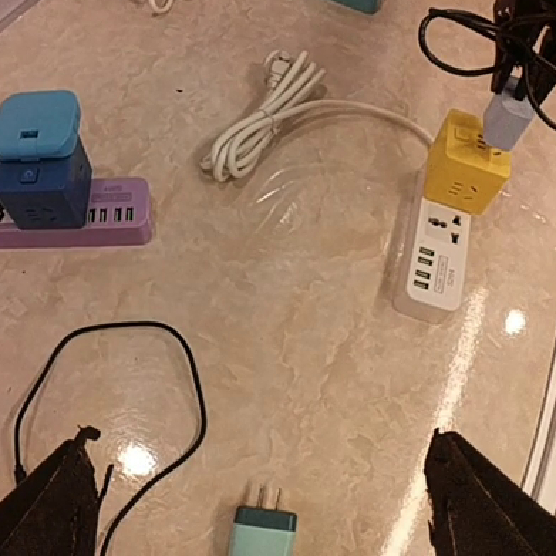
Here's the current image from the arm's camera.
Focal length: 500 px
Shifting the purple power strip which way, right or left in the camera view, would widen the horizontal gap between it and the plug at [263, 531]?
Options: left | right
left
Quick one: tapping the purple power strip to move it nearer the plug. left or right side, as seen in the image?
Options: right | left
left
